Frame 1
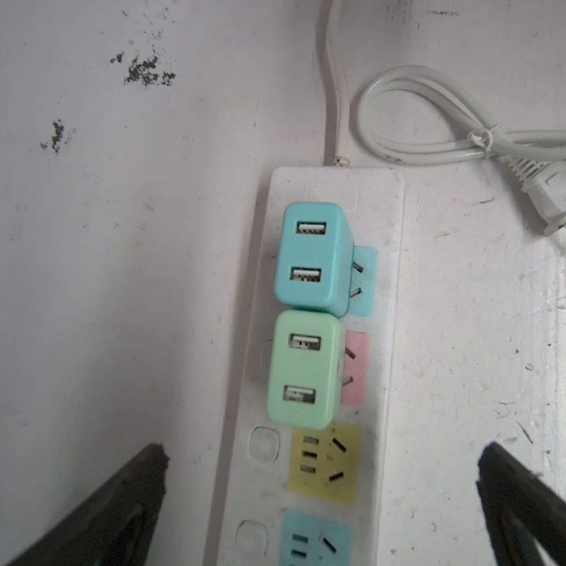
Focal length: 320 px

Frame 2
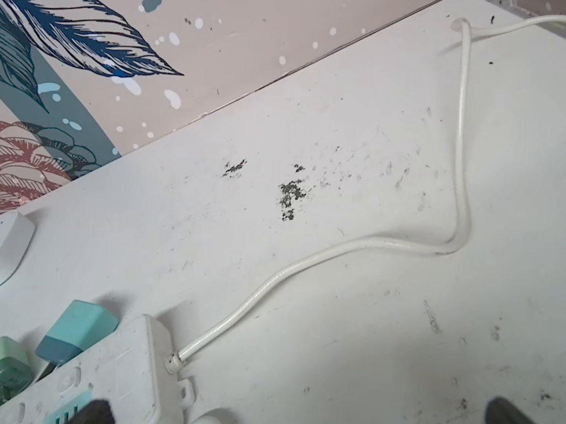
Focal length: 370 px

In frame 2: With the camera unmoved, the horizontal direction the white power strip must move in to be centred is right.
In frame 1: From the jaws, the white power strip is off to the right as seen in the photo.
